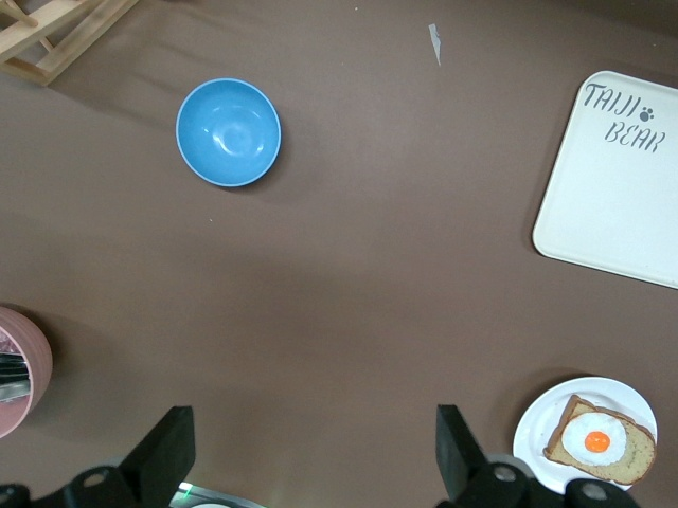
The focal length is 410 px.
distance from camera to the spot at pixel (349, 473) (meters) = 0.669
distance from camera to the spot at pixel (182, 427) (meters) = 0.140
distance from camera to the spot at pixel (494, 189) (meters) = 0.589
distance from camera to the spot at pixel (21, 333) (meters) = 0.551
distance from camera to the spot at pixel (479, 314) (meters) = 0.623
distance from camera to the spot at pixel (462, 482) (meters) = 0.114
